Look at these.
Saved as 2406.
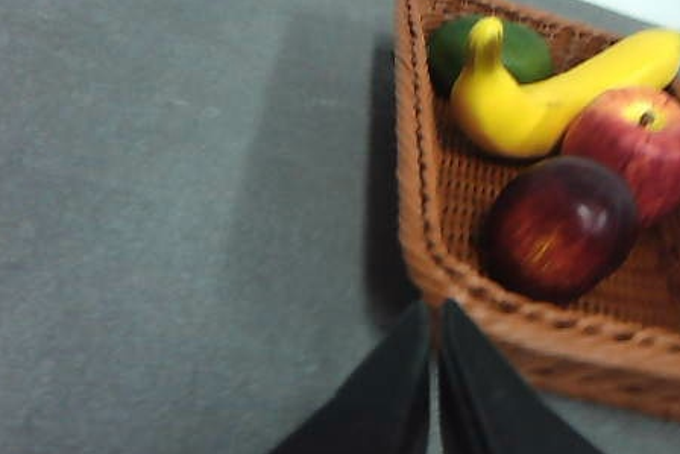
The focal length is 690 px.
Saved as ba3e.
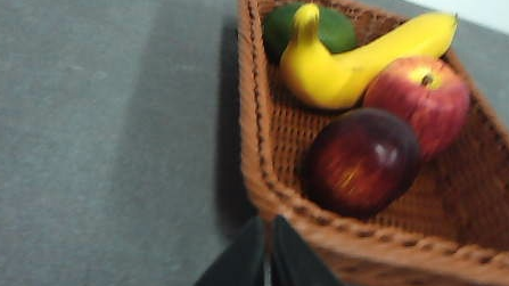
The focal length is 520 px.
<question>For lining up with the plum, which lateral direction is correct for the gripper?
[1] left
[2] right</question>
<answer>2</answer>
